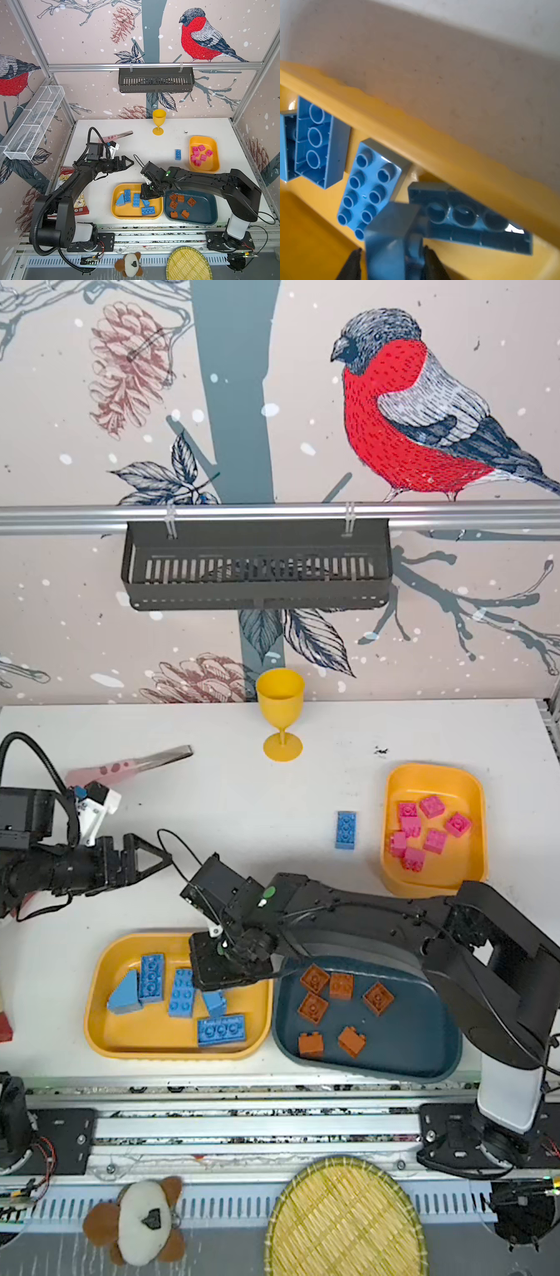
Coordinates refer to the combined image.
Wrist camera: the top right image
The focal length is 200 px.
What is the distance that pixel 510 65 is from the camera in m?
0.104

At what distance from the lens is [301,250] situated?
0.524 feet

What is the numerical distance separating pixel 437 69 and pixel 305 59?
0.342ft

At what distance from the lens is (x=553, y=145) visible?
106mm

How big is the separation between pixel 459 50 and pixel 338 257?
0.183m

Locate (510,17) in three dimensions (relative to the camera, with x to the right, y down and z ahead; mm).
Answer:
(41, -53, 100)

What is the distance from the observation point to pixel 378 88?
0.129 metres

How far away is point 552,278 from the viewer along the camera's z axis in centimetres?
11.5

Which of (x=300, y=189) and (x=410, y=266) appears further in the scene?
(x=300, y=189)

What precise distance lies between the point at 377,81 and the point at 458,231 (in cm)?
10.1

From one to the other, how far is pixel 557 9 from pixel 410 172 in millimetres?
104

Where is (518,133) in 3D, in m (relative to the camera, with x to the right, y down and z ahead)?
(0.050, -0.003, 0.110)

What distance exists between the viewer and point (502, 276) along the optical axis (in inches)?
5.01

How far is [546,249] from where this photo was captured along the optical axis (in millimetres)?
115

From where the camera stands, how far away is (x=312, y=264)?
0.155 m

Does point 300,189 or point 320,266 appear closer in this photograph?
point 320,266

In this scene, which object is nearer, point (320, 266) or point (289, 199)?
point (320, 266)
